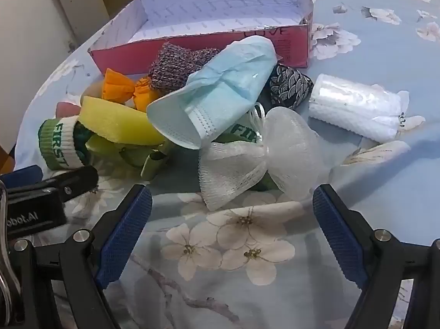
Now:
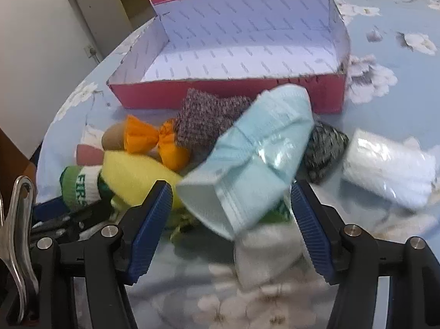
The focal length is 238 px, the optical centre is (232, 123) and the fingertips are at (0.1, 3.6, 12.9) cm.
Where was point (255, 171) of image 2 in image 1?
[221, 92]
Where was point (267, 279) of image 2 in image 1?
[234, 196]
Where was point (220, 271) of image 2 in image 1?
[188, 198]
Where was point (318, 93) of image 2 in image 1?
[282, 47]
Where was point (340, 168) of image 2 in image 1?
[306, 107]
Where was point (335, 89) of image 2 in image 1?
[298, 42]
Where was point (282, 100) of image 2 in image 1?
[249, 45]
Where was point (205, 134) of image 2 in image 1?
[177, 76]
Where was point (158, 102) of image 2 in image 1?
[135, 64]
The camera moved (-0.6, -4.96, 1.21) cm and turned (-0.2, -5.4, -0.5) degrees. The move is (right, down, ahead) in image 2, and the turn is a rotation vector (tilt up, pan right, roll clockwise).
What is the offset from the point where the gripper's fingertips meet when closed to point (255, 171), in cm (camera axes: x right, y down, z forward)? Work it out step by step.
In image 1: (221, 92)
Lens distortion: small
With the camera's turn undone = (221, 92) rotated by (0.2, 5.4, 0.5) degrees = (244, 91)
Disparity in y = 91 - 171 = -80 px
Pixels from centre = 91 - 123 = -32 px
Depth = (focal length × move down - pixels from centre × move ahead) / disparity = (238 × (-4.96) - (-32) × 1.21) / (-80) = (-1180.48 - (-38.72)) / (-80) = -1141.76 / (-80) = 14.3 cm
Right of the camera = (x - centre x) × depth / focal length = (255 - 232) × 14.3 / 238 = 1.4 cm
Down from the camera = (y - centre y) × depth / focal length = (171 - 123) × 14.3 / 238 = 2.9 cm
Offset = (right, down, depth) - fingertips = (1.4, 2.9, 14.3) - (0.1, 3.6, 12.9) = (1.3, -0.7, 1.4) cm
Between the fingers? maybe
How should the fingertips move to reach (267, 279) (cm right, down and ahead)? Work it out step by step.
In image 1: (234, 196)
Lens distortion: too large to triangulate
Depth ≈ 11.7 cm
Right of the camera ≈ 2.0 cm
Down from the camera ≈ 9.2 cm
Offset = (right, down, depth) - fingertips = (2.0, 9.2, 11.7) - (0.1, 3.6, 12.9) = (1.9, 5.6, -1.2) cm
Between the fingers? no
